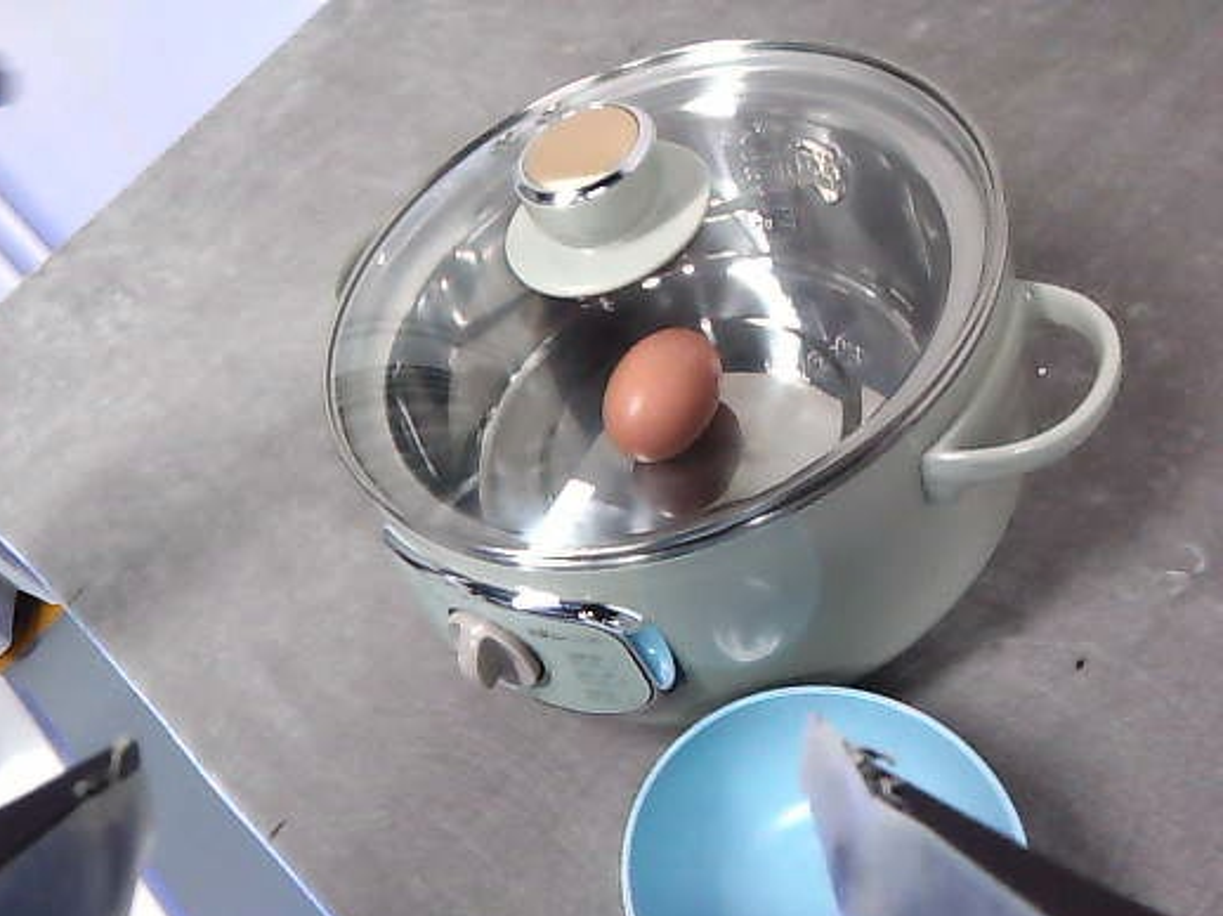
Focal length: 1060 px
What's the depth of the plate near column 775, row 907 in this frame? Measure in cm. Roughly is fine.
I'd say 36 cm.

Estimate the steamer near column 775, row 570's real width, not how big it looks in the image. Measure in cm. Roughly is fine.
Maybe 23 cm.

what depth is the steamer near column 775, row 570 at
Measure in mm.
Around 322 mm.

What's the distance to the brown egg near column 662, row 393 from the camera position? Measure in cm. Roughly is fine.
41 cm, roughly.

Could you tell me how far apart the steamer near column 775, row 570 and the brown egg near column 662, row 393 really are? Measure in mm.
Looks like 111 mm.

